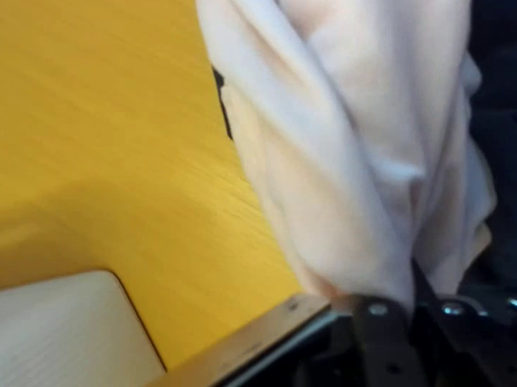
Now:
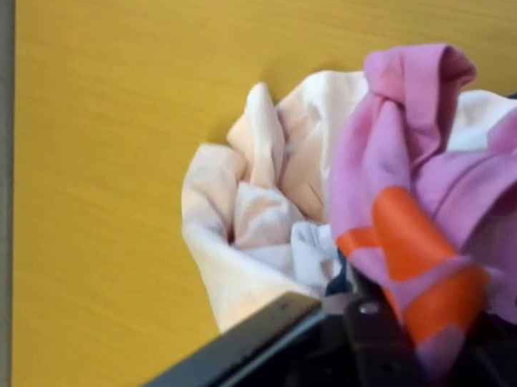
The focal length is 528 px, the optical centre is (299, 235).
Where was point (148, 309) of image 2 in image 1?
[104, 85]
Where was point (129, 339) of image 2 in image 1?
[80, 126]
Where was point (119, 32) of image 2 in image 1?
out of view
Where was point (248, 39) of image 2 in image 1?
out of view
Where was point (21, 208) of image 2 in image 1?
out of view
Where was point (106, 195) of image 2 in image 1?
out of view
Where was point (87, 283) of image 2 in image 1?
[28, 42]
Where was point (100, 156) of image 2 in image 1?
out of view
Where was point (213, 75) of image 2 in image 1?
out of view
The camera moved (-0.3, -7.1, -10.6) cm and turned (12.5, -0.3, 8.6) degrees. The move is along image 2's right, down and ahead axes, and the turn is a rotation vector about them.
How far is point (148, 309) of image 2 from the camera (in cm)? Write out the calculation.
In image 1: (104, 85)
Lens distortion: small
Without the rotation = (104, 85) rotated by (-12.5, 0.3, -8.6) degrees = (102, 233)
Disparity in y = 233 − 309 = -76 px
Pixels from centre = 233 − 235 = -2 px
Depth = (focal length × move down − pixels from centre × move ahead) / disparity = (528 × (-7.1) − (-2) × (-10.6)) / (-76) = (-3748.8 − 21.2) / (-76) = -3770 / (-76) = 49.6 cm
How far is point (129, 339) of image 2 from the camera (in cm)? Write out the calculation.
In image 1: (80, 126)
Lens distortion: small
Without the rotation = (80, 126) rotated by (-12.5, 0.3, -8.6) degrees = (81, 275)
Disparity in y = 275 − 339 = -64 px
Pixels from centre = 275 − 235 = 40 px
Depth = (focal length × move down − pixels from centre × move ahead) / disparity = (528 × (-7.1) − 40 × (-10.6)) / (-64) = (-3748.8 − (-424)) / (-64) = -3324.8 / (-64) = 52.0 cm
